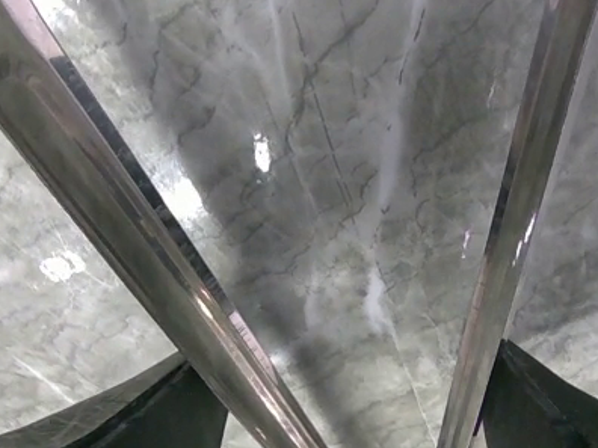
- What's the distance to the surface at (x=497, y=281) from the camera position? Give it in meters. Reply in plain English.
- Measured from the camera, the surface at (x=497, y=281) is 0.129 meters away.
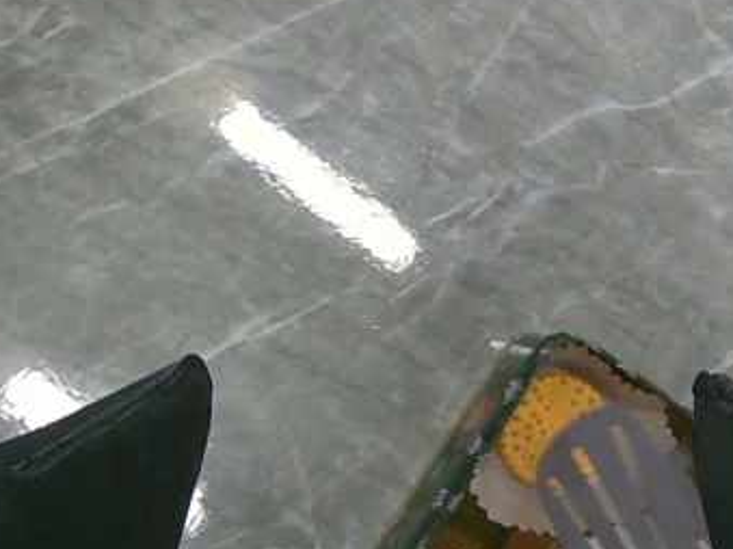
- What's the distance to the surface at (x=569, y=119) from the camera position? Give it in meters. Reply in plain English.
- Measured from the camera, the surface at (x=569, y=119) is 0.360 meters away.
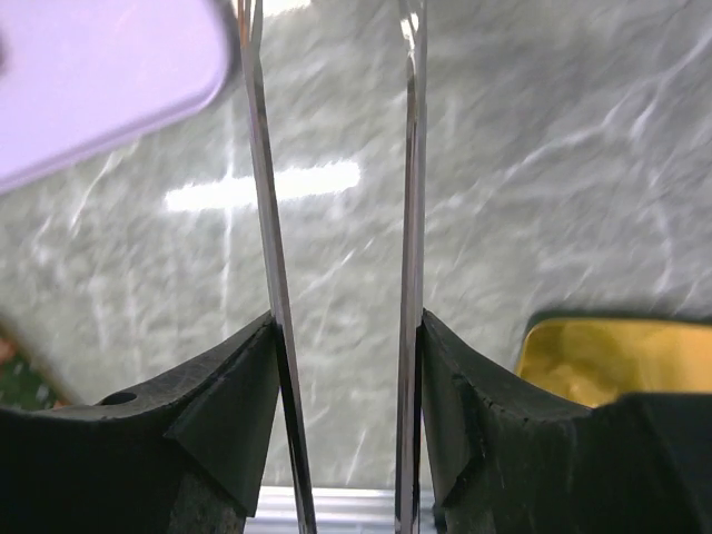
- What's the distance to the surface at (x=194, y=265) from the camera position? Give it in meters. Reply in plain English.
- Measured from the camera, the surface at (x=194, y=265) is 0.308 meters away.
